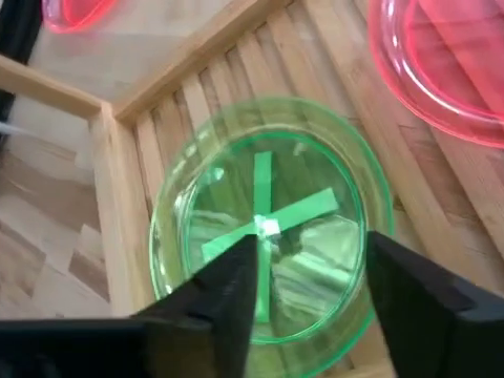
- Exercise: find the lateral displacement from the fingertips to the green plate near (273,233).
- About 16 mm left, I think.
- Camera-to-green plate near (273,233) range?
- That's 205 mm.
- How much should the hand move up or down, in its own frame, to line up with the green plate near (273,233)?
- You'd move 42 mm down.
